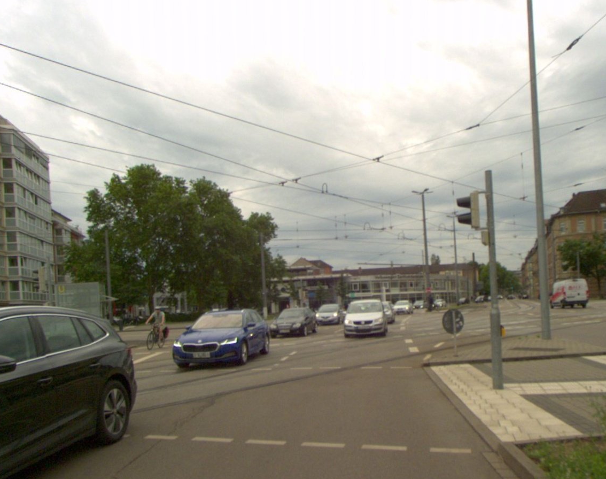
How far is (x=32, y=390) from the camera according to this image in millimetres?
4302

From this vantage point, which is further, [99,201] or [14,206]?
[99,201]

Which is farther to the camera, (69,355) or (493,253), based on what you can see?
(493,253)

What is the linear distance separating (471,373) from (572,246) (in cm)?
7755

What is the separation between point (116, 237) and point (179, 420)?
56.2 m

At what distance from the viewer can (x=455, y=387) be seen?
27.2 ft

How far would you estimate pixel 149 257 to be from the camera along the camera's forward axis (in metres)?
59.2

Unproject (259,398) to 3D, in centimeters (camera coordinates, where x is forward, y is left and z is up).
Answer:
(846, 76, -284)

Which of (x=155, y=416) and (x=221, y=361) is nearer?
(x=155, y=416)

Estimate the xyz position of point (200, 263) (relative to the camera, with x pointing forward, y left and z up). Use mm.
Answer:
(66327, 13404, -3410)

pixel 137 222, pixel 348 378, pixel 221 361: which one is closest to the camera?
pixel 348 378

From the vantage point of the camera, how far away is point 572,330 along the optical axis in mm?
18491

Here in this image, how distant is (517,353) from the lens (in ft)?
37.3

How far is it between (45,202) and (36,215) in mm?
6419

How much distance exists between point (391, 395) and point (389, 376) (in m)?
1.97

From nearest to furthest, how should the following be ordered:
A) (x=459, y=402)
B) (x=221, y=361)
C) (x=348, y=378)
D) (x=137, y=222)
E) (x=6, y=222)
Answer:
(x=459, y=402) < (x=348, y=378) < (x=221, y=361) < (x=6, y=222) < (x=137, y=222)

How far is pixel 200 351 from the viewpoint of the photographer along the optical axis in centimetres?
1193

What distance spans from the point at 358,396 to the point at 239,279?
64213mm

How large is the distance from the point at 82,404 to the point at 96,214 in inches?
2440

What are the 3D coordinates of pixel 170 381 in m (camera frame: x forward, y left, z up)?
(10.97, 2.99, -3.26)

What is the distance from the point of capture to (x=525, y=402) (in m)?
6.70

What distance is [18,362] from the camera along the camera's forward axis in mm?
4522

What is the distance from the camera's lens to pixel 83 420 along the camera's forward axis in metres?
4.93
